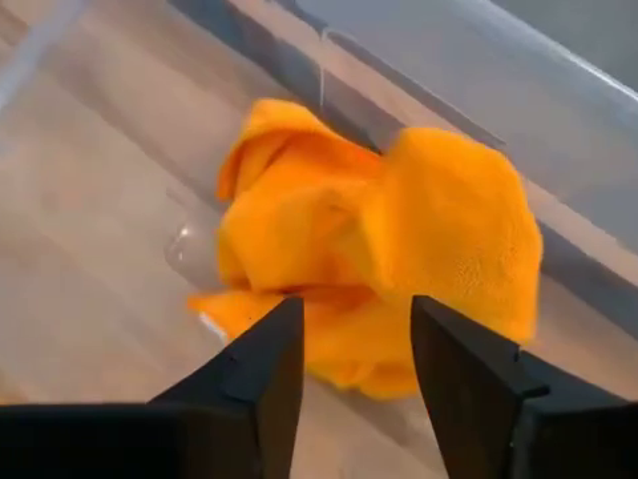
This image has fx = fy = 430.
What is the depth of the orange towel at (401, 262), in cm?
21.2
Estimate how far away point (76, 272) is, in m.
0.290
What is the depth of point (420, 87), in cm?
28.3
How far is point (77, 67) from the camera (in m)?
0.307
